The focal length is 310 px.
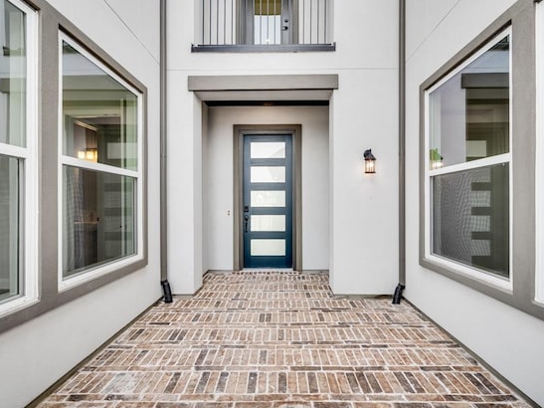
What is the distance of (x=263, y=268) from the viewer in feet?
18.6

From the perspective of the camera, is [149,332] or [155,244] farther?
[155,244]

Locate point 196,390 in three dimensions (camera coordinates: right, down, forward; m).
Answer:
(-0.52, 1.29, 2.18)

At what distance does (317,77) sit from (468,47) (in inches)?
73.2

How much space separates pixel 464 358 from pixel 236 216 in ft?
12.7

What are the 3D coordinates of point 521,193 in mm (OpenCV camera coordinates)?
(1663, -69, 2052)

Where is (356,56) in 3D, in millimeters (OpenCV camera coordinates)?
(1108, -1928, 4092)

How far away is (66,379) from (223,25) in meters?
5.21

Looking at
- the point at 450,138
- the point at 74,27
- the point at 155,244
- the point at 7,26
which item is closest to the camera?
the point at 7,26

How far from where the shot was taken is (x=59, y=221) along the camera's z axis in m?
2.30

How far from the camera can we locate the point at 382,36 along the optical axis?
4.06 m

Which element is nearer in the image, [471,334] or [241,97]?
[471,334]

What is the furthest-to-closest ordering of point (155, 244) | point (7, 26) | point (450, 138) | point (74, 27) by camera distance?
point (155, 244) > point (450, 138) > point (74, 27) > point (7, 26)

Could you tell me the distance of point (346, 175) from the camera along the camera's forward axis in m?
4.10

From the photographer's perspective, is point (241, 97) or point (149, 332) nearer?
point (149, 332)

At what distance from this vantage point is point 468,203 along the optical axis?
8.98ft

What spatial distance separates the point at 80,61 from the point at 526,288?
3675 millimetres

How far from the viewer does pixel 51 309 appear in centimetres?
220

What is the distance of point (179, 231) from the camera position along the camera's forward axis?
4217 millimetres

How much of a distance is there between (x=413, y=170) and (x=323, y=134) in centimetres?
206

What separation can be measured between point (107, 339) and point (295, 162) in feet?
12.5

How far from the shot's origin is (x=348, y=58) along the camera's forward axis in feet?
13.5

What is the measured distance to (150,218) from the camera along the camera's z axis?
3825 millimetres
